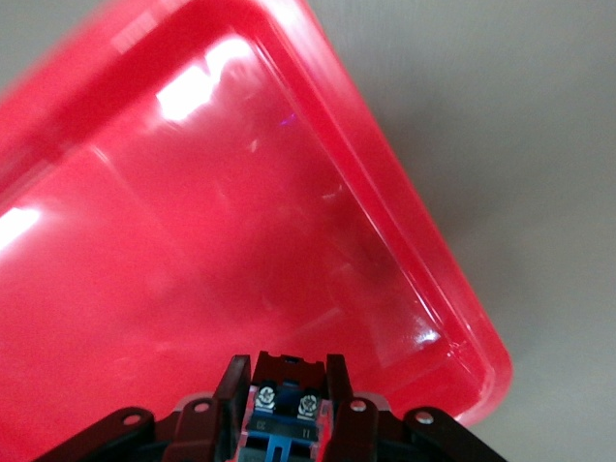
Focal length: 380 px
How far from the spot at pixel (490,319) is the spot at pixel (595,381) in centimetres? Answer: 9.7 cm
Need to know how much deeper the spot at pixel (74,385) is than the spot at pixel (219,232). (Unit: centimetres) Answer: 3.7 cm
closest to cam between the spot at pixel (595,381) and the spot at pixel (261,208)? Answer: The spot at pixel (261,208)
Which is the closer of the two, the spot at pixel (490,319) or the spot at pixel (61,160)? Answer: The spot at pixel (61,160)
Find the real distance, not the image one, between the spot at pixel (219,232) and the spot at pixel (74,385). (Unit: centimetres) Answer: 14.4 cm
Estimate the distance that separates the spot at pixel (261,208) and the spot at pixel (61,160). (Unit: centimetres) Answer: 9.7 cm
